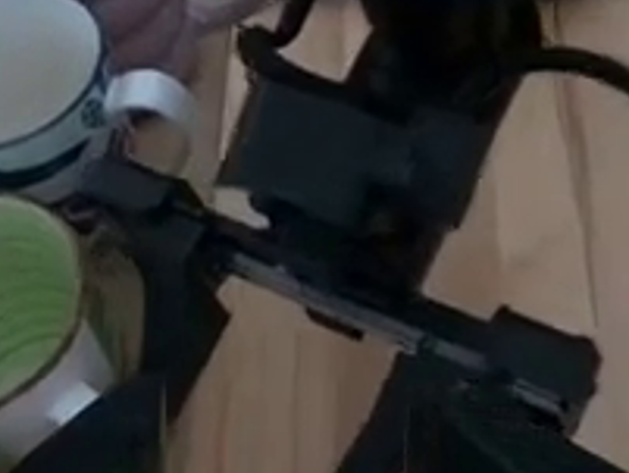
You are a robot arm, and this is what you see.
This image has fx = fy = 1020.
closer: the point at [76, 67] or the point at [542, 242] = The point at [76, 67]
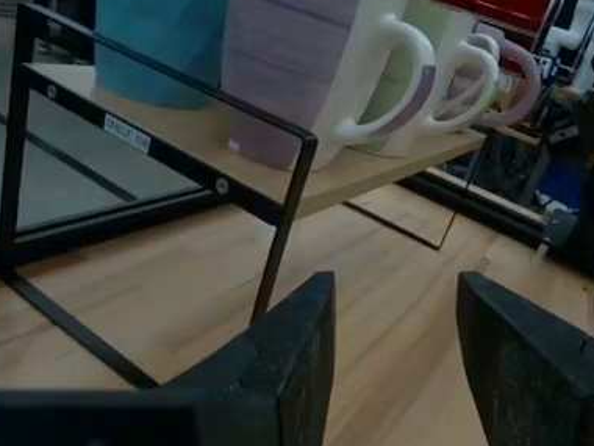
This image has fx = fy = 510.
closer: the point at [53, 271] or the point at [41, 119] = The point at [53, 271]
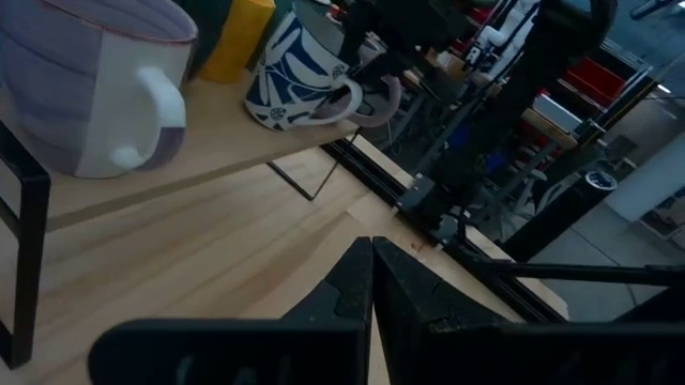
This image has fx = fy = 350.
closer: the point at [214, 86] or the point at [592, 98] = The point at [214, 86]
